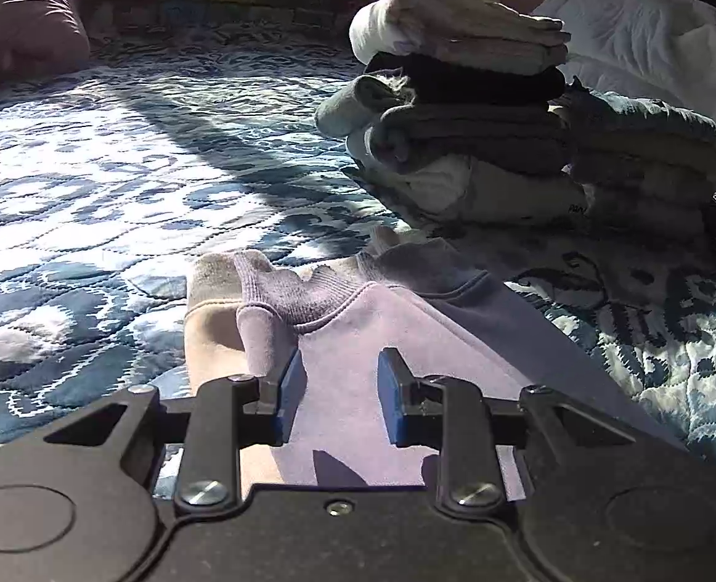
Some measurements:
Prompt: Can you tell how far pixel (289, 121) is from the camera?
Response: 62.4 centimetres

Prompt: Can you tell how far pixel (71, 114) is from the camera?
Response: 53.4 centimetres

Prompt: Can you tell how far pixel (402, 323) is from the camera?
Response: 21.2 centimetres

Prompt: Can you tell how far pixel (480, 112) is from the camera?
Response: 39.7 centimetres

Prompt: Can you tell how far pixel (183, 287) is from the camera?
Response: 25.7 centimetres

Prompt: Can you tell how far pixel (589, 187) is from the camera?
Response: 50.4 centimetres

